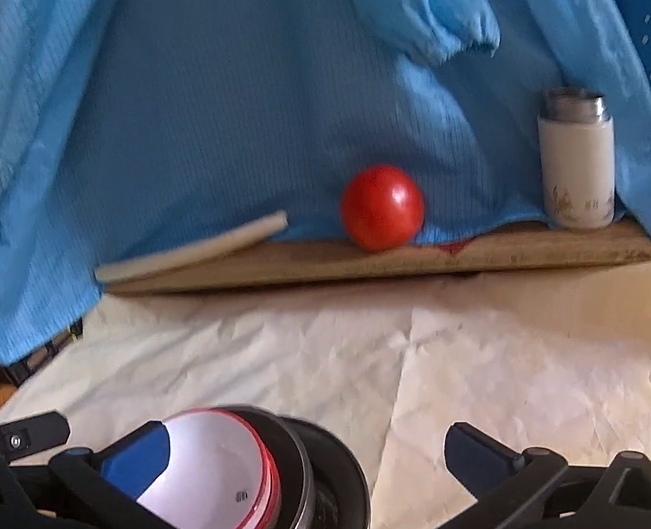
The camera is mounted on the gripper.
distance between the pale rod at 192,255 and the paper-covered table at 506,383 (inches) ... 12.8
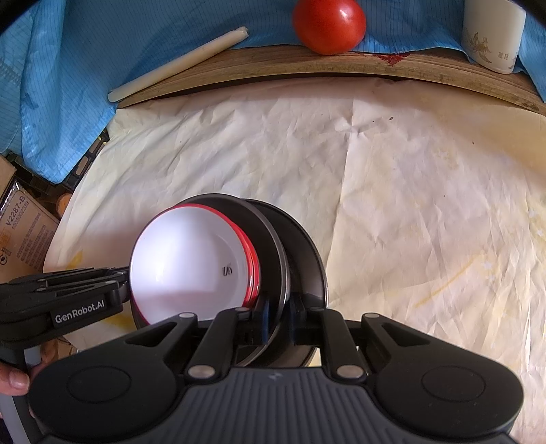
distance between pixel 425,282 and the red tomato at 329,24 (inches) ... 9.2
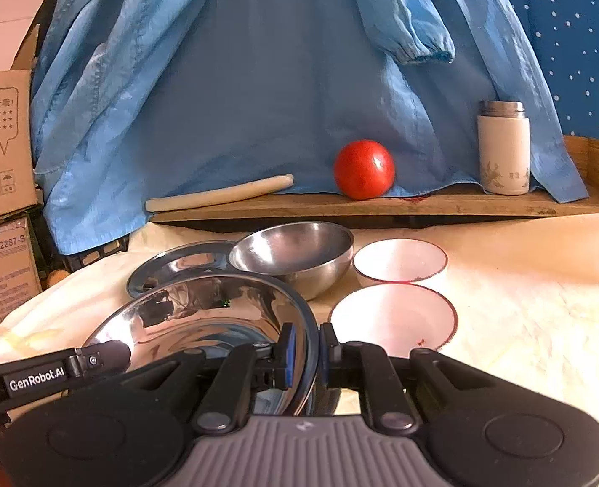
distance between the round steel bowl at 296,258 and pixel 349,68 (inches) ... 9.2
